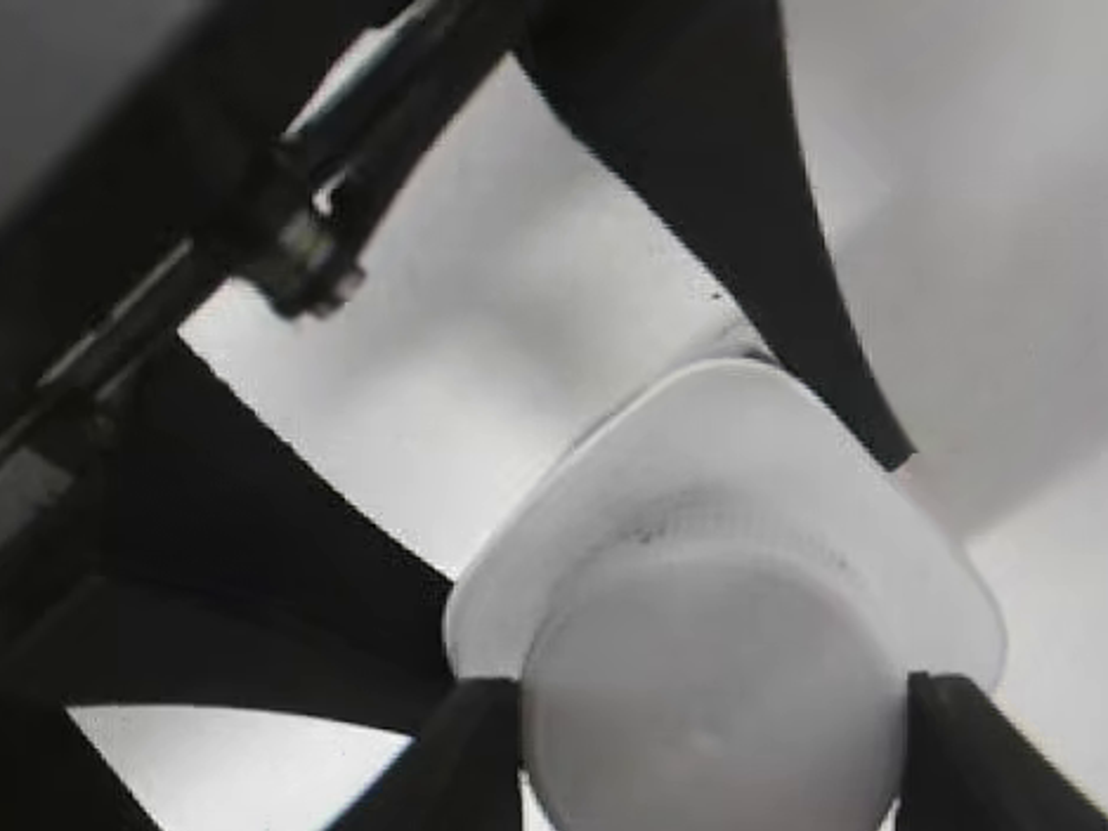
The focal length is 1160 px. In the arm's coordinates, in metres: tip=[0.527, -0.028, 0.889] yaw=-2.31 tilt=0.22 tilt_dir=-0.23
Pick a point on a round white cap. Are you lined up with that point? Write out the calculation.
Round white cap: at (705, 728)
Going straight down, the gripper lands at: (717, 766)
Gap right in the picture ≈ -0.001 m
Gap up in the picture ≈ 0.006 m
Picture right, in the arm's axes = (cos(yaw), sin(yaw)) = (cos(-2.31), sin(-2.31)) = (-0.674, -0.739)
Picture up, in the arm's axes = (-sin(yaw), cos(yaw)) = (0.739, -0.674)
Move = gap right × picture right + gap up × picture up = -0.001 × (-0.674, -0.739) + 0.006 × (0.739, -0.674) = (0.005, -0.003) m
Goal = tip + move = (0.527, -0.028) + (0.005, -0.003) = (0.532, -0.031) m
Distance to move = √(0.005² + (-0.003)²) = 0.006 m
Lined up (within 0.02 m)? 0.006 < 0.02, so yes
